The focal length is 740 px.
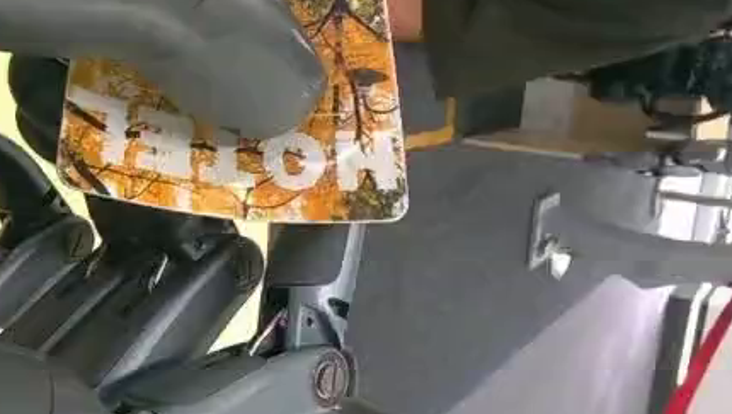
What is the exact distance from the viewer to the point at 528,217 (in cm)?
353.2

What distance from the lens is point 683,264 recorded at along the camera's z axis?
3320mm

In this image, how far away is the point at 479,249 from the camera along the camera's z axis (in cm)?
308.0

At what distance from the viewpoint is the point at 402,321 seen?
101.54 inches

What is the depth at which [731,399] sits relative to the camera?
590.9 cm

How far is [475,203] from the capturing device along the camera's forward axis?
9.717 ft

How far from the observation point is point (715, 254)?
10.726 ft

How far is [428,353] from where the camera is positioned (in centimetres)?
280.2
